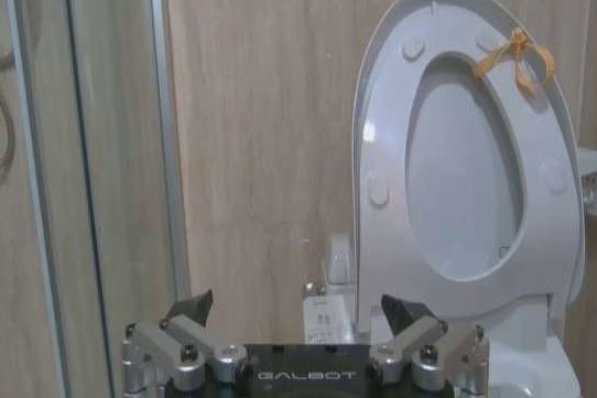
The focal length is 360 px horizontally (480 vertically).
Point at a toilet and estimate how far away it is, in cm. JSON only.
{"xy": [470, 213], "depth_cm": 66.0}
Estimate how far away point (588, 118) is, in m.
0.904
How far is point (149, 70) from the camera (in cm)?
87.7
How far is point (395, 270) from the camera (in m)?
0.602
